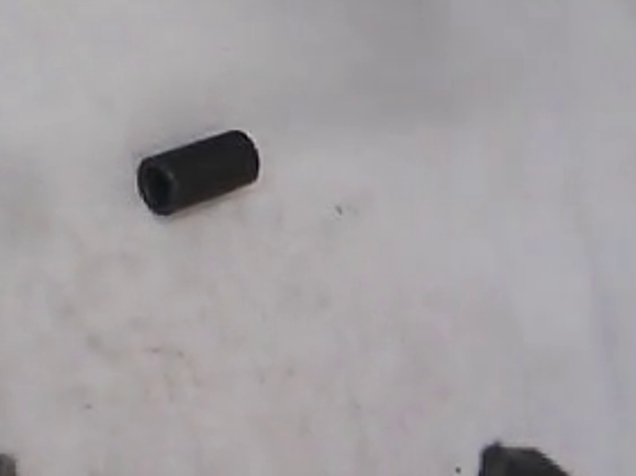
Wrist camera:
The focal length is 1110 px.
From where the camera sits, does point x=192, y=236 lie nearer than point x=491, y=79? Answer: yes
Tell me the distance from the viewpoint to point x=16, y=205. Report lengths in centimeters. No need to be exact. Just the number. Answer: 28
What distance separates the loose black sleeve at x=196, y=174 from the camera (centimeters)? No need to be exact. Just the number. Answer: 31
What's the range from the camera to point x=533, y=412 (centimeters)? No need to be exact. Just the number. Answer: 39
which of point x=522, y=358 and point x=228, y=169 does the camera see from farther away Answer: point x=522, y=358
